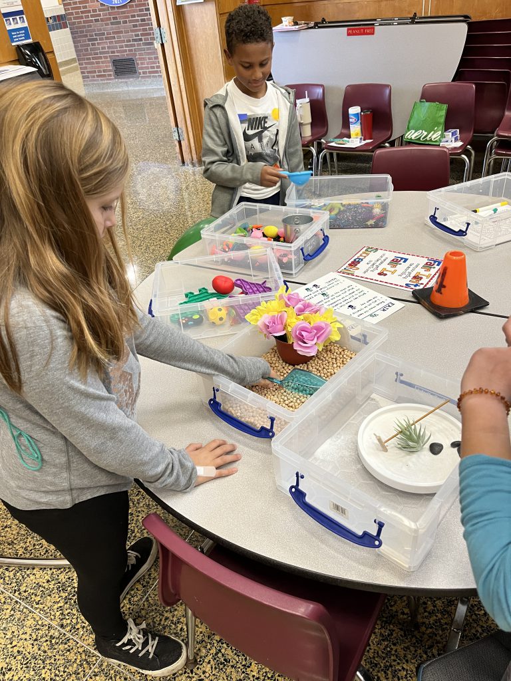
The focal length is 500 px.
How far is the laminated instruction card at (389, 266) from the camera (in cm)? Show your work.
Opposite edges: (345, 263), (436, 279)
Physical span ≈ 31.7 cm
Apparent span = sqrt((436 - 345)^2 + (279 - 263)^2) = 92 px
Depth = focal length * physical span / apparent span = 500 * 31.7 / 92 = 172.3 cm
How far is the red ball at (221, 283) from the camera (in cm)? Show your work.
Opposite edges: (211, 285), (234, 285)
Physical span ≈ 7.2 cm
Apparent span = 234 - 211 = 23 px
Depth = focal length * physical span / apparent span = 500 * 7.2 / 23 = 156.5 cm
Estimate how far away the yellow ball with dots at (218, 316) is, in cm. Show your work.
Opposite edges: (207, 315), (227, 315)
Physical span ≈ 5.8 cm
Apparent span = 227 - 207 = 20 px
Depth = focal length * physical span / apparent span = 500 * 5.8 / 20 = 145.0 cm
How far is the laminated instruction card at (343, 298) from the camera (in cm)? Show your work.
Opposite edges: (295, 290), (404, 306)
Physical span ≈ 34.1 cm
Apparent span = sqrt((404 - 295)^2 + (306 - 290)^2) = 110 px
Depth = focal length * physical span / apparent span = 500 * 34.1 / 110 = 155.0 cm
